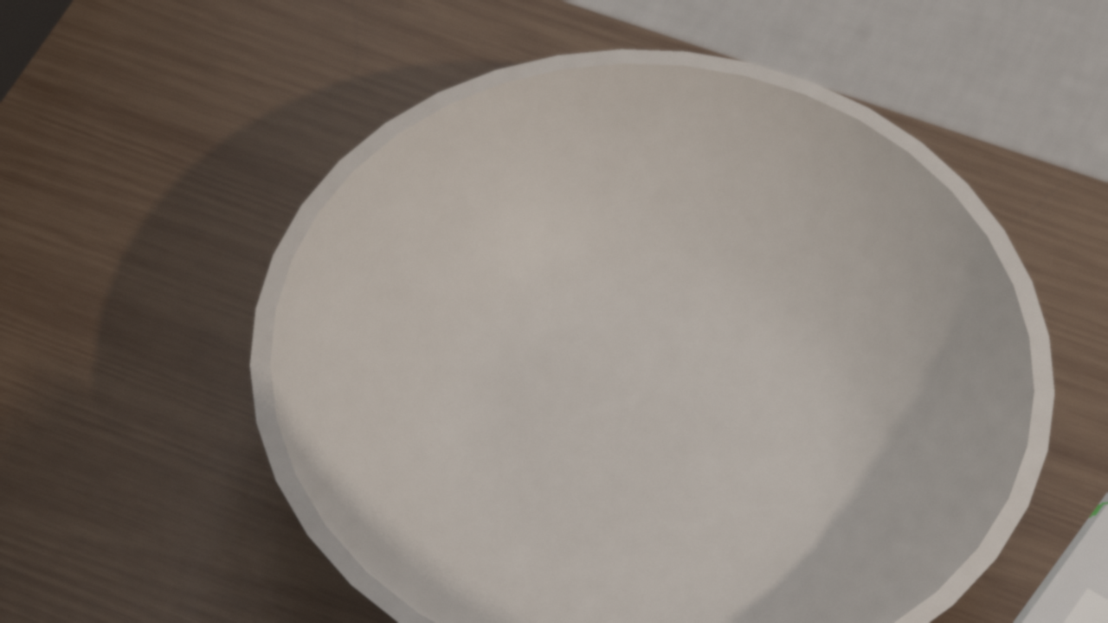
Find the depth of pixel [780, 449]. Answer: 47.1 cm
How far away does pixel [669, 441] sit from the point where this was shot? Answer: 47.2 cm
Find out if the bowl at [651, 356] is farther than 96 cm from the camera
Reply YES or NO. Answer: NO
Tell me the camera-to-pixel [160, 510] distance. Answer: 46.6 cm
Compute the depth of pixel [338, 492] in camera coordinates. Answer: 44.6 cm
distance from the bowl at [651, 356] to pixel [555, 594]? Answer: 4.8 cm
